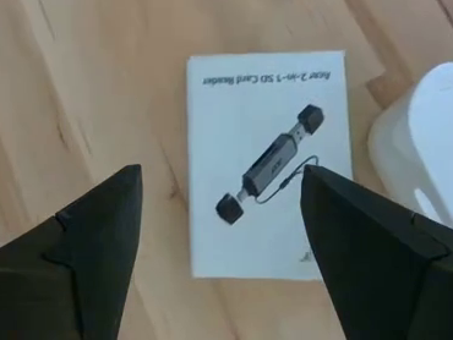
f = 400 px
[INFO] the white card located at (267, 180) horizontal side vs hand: Right.
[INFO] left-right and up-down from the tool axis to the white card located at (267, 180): Right: 2.9cm and down: 4.6cm.
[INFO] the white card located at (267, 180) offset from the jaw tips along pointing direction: 8.7cm.
